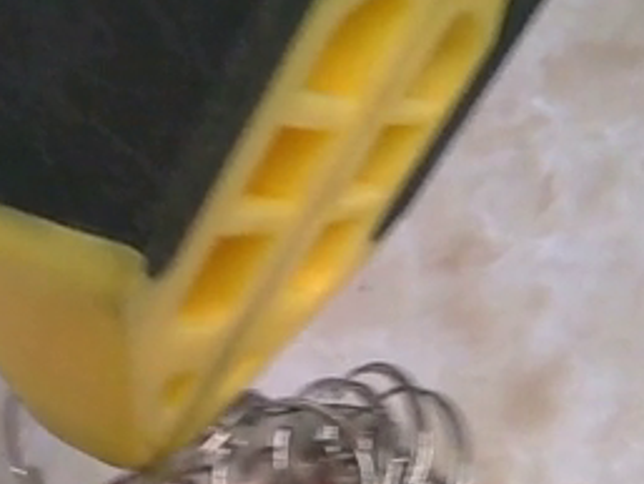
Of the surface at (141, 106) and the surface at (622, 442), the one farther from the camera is the surface at (622, 442).
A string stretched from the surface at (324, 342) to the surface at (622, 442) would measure eleven centimetres.
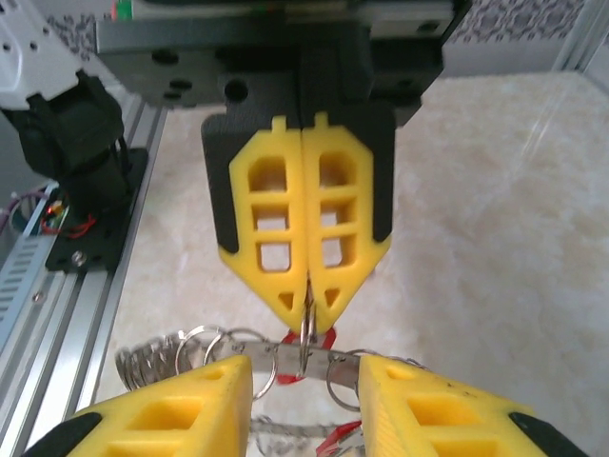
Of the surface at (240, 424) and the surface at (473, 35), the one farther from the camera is the surface at (473, 35).
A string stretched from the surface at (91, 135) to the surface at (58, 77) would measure five centimetres.
